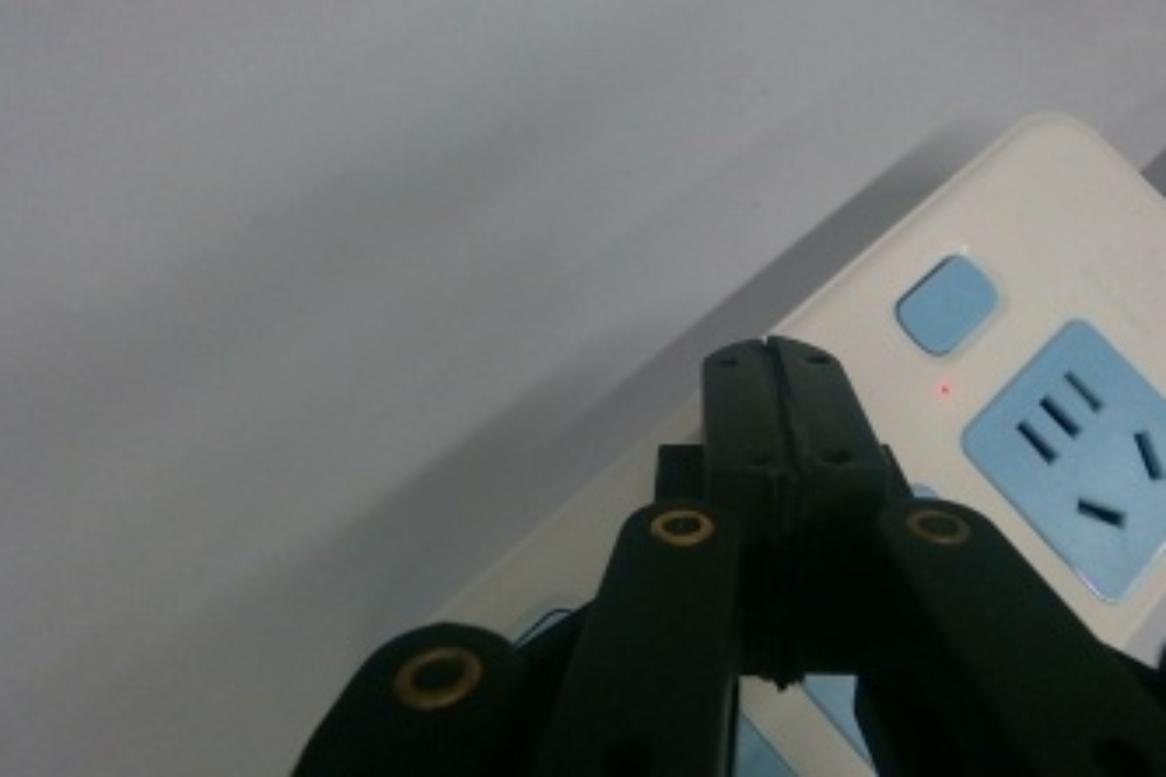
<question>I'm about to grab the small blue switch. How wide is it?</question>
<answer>around 0.4 in</answer>
